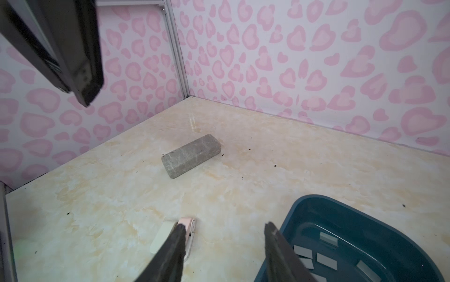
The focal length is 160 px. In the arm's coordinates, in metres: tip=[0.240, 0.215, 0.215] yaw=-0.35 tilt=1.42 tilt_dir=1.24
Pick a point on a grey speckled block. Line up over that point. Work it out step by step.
Grey speckled block: at (191, 156)
Spot straight below the gripper: below the image
Error right in the image: about -0.101 m
Error up in the image: about 0.273 m
Image right, in the arm's axes = (cos(yaw), sin(yaw)) = (cos(-0.35), sin(-0.35)) = (0.939, -0.343)
Image up, in the arm's axes = (-sin(yaw), cos(yaw)) = (0.343, 0.939)
Move = error right * image right + error up * image up = -0.101 * (0.939, -0.343) + 0.273 * (0.343, 0.939) = (-0.001, 0.291) m
Goal = tip + move = (0.240, 0.215) + (-0.001, 0.291) = (0.239, 0.506) m
Length of the move = sqrt((-0.001)^2 + 0.291^2) = 0.291 m
Lined up already (within 0.02 m)? 0.291 >= 0.02, so no
